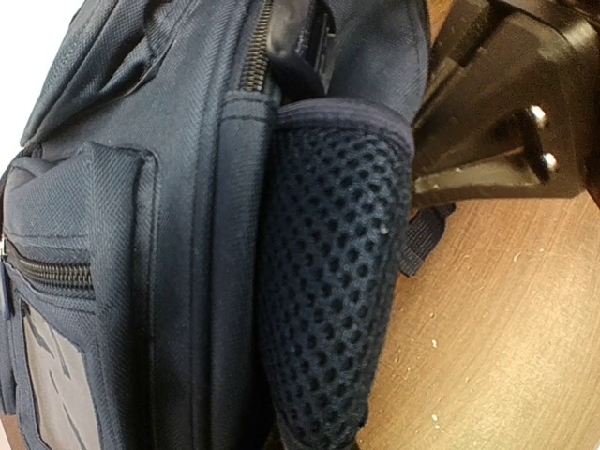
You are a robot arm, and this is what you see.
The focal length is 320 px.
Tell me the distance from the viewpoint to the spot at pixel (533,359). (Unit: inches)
That's 6.5 inches.
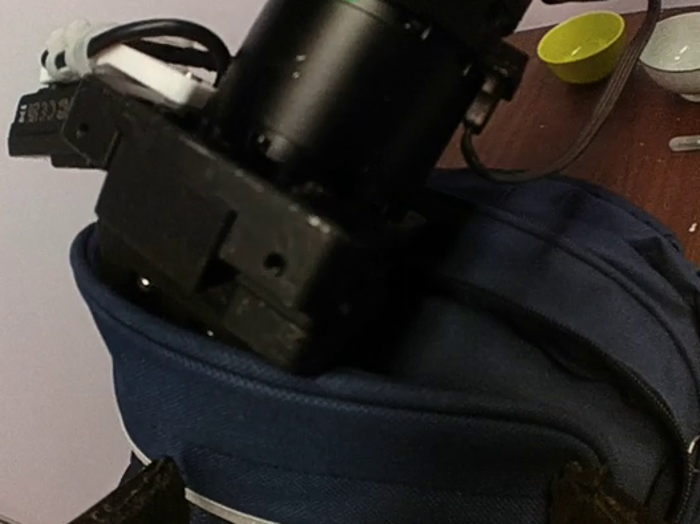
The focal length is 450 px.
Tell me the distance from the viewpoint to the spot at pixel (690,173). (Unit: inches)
That's 11.6 inches.
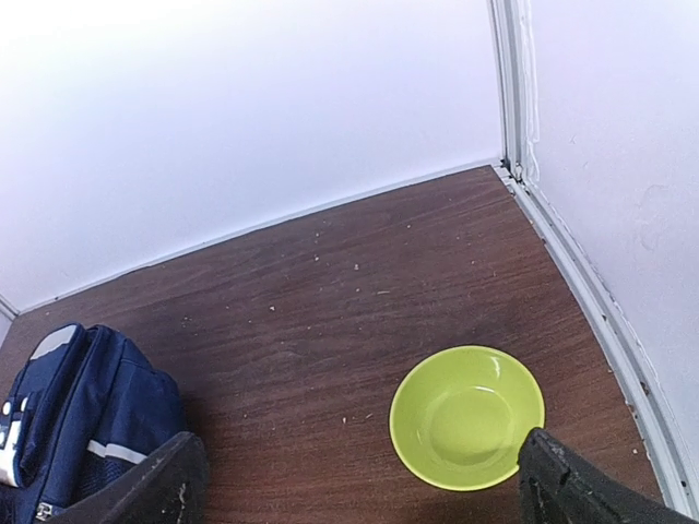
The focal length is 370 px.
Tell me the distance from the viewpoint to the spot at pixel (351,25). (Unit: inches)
That's 15.4 inches.
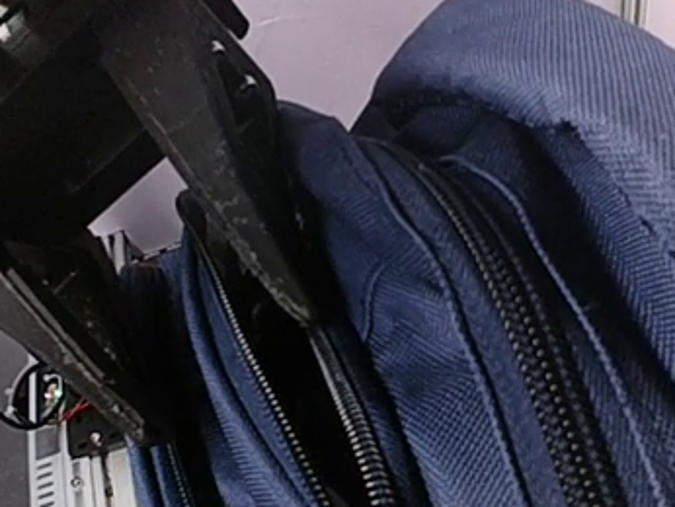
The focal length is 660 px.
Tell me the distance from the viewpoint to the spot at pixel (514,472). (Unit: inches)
That's 3.3 inches.
